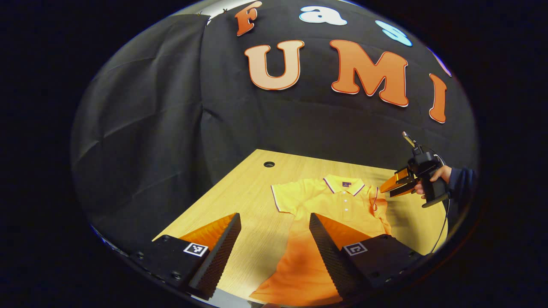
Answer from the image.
Question: In terms of distance to the camera, which is greater: the wooden table located at x=239, y=188 or the orange polo shirt located at x=338, y=201?
Answer: the wooden table

Question: nearer the camera? the spot at x=312, y=245 or the spot at x=284, y=179
Answer: the spot at x=312, y=245

Question: distance from camera to the spot at x=292, y=87 in centimetres?
Answer: approx. 58.1cm

Question: Not the pixel distance, the real one: how far is the orange polo shirt located at x=338, y=201 from the wooden table located at x=239, y=188 in centimetres?
Answer: approx. 39.4cm

Question: Q: distance between the spot at x=284, y=179 and the spot at x=372, y=114 in centimetres?
Answer: approx. 54.4cm

Question: The spot at x=281, y=241 and the spot at x=269, y=76: which of them is farther from the lens?
Answer: the spot at x=269, y=76

